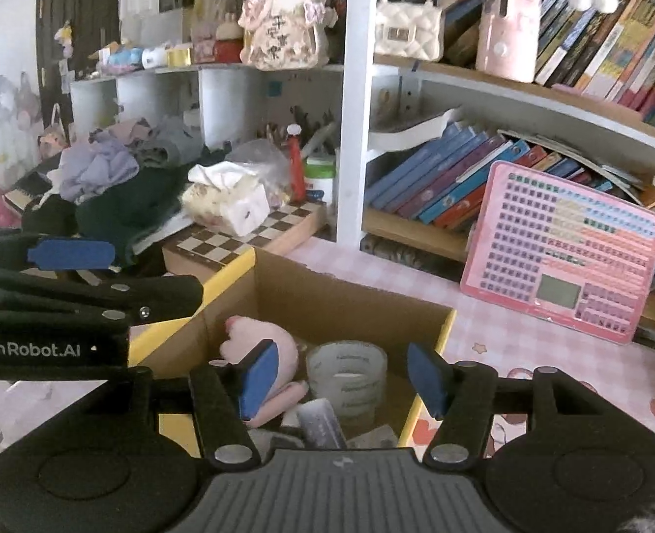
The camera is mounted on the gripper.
Give the 3D distance separating the chessboard at pixel 255,233 and the pink-checked desk at pixel 525,341.
(A) 21.5 centimetres
(B) 93.1 centimetres
(C) 44.8 centimetres
(D) 193.8 centimetres
C
Please determine whether the chessboard at pixel 255,233 is closer to the camera than the tape roll at pixel 348,370.
(A) Yes
(B) No
B
Can you measure the tape roll at pixel 348,370 to the pink keyboard toy at pixel 565,252?
(A) 37.8 centimetres
(B) 162.9 centimetres
(C) 78.5 centimetres
A
please estimate depth for the pink keyboard toy at pixel 565,252
(A) 84.4 centimetres
(B) 47.3 centimetres
(C) 150.6 centimetres
B
quick q: the pink-checked desk at pixel 525,341 under 60 centimetres from the cam?
(A) No
(B) Yes
B
Depth-wise, how much farther is point 187,282 than point 105,363?
(A) 9.1 centimetres
(B) 4.9 centimetres
B
